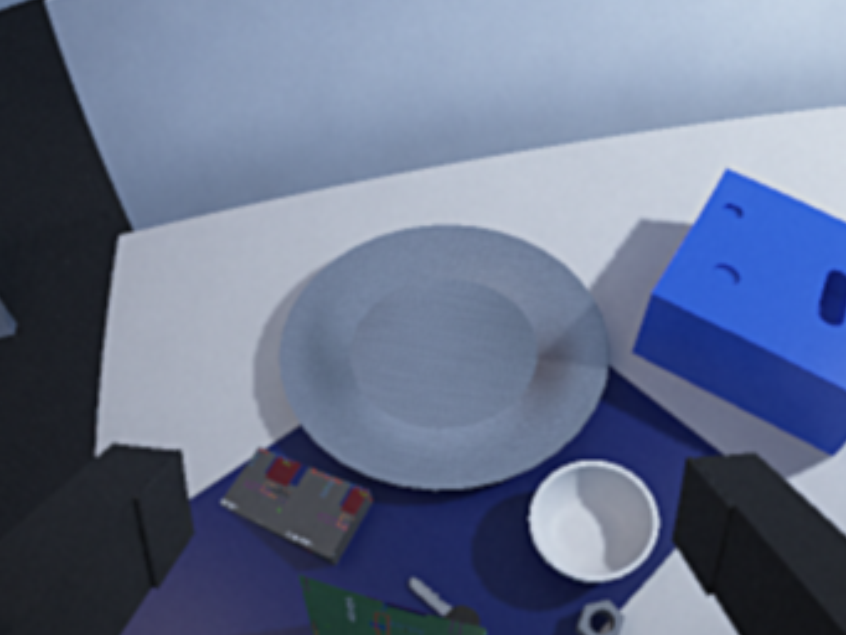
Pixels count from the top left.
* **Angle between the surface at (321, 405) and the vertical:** 75 deg
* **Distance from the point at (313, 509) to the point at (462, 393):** 0.14m
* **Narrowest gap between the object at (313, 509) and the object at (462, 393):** 0.01m
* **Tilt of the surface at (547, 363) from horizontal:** 16 deg
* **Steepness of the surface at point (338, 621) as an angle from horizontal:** 74 deg
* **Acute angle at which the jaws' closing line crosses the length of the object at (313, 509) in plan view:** 25 deg
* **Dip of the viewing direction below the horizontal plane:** 50 deg
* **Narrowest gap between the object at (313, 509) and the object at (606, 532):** 0.11m
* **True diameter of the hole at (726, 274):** 0.02m
